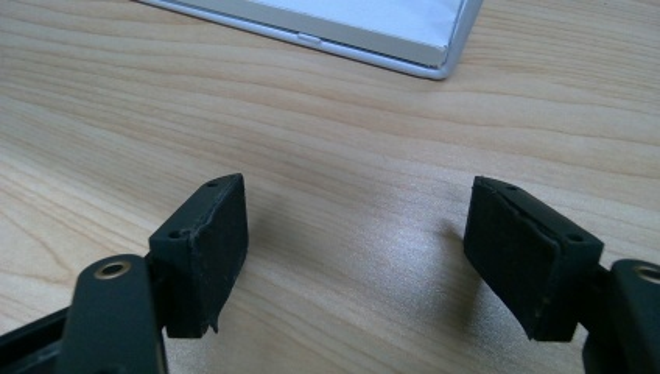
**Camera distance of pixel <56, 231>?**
10.7 centimetres

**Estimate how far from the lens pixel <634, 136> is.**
12.6 centimetres

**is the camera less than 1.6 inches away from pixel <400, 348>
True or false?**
false

